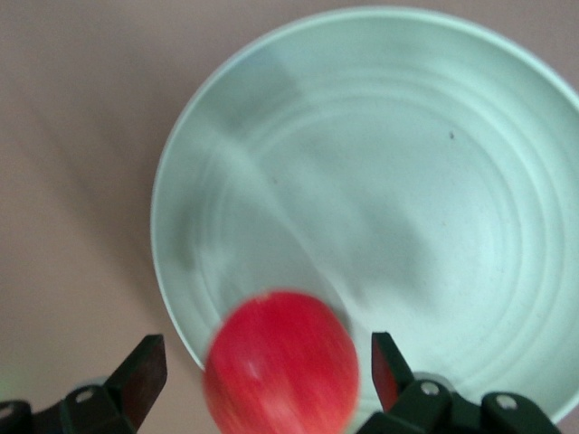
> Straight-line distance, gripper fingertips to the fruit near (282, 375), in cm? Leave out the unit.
3.1
